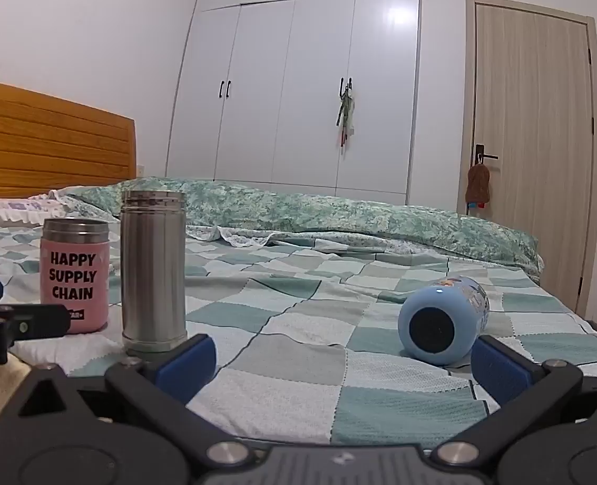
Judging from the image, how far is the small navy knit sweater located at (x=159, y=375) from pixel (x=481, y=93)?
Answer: No small navy knit sweater in view, so I can't say.
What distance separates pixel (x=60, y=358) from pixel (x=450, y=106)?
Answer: roughly 92.1 in
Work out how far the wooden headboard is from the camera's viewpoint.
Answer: 58.3 in, roughly.
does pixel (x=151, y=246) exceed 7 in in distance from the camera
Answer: Yes.
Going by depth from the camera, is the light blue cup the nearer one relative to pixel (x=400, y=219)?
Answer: Yes.
